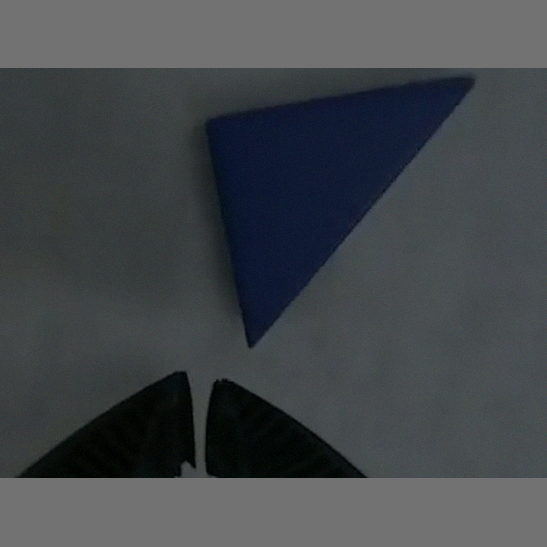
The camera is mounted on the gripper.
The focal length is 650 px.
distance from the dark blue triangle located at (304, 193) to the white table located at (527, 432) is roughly 7.9 cm
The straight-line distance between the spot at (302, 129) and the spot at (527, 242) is 5.2 cm.
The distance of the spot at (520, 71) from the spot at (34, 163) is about 9.6 cm.
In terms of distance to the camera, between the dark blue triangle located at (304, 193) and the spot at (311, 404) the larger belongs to the spot at (311, 404).
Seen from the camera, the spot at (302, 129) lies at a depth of 12.9 cm.
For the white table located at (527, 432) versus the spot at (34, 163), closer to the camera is the spot at (34, 163).
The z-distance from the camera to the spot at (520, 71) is 13.1 cm.
